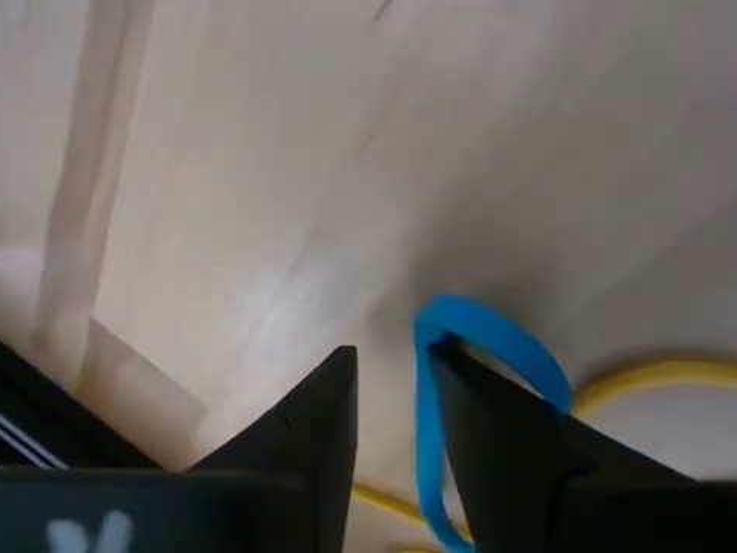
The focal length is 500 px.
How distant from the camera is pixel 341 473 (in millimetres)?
75

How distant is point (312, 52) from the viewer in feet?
0.231

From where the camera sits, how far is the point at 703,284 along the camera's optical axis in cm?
6.8

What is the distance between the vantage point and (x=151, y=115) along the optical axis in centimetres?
8.6

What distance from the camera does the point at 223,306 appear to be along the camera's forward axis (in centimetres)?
10.6

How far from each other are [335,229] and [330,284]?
12 millimetres

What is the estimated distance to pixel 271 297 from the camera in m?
0.100

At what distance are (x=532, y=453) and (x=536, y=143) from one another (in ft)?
0.131

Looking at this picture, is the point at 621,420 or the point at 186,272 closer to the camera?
the point at 621,420

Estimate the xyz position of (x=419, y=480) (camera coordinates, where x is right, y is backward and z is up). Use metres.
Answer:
(0.011, -0.111, -0.045)

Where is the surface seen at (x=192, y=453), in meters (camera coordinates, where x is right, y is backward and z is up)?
(-0.054, -0.148, -0.054)

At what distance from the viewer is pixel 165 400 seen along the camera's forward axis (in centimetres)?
13.7

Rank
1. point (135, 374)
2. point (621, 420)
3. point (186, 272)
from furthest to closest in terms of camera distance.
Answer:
point (135, 374)
point (186, 272)
point (621, 420)

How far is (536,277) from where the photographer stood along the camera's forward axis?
2.97 inches

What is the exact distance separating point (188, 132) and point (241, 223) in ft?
0.060

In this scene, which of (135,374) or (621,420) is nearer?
(621,420)

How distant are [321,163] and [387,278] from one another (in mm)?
22
